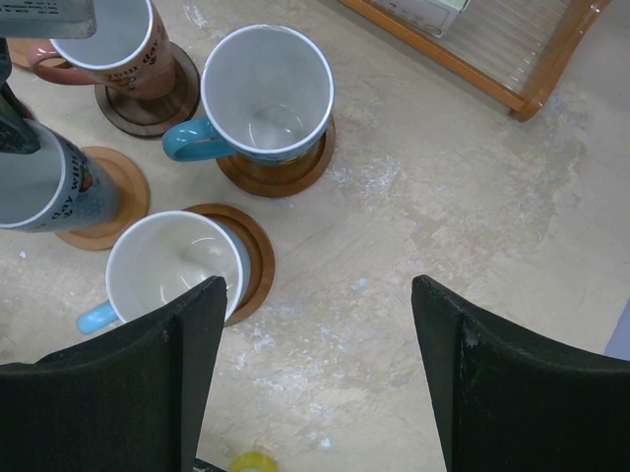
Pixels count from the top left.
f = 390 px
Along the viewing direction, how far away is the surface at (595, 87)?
approx. 37.3 centimetres
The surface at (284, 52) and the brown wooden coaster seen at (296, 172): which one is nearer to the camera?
the surface at (284, 52)
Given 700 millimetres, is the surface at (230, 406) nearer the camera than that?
yes
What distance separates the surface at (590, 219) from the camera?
approx. 37.3 centimetres
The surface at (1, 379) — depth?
approx. 4.6 centimetres
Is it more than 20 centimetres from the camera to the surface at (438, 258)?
yes
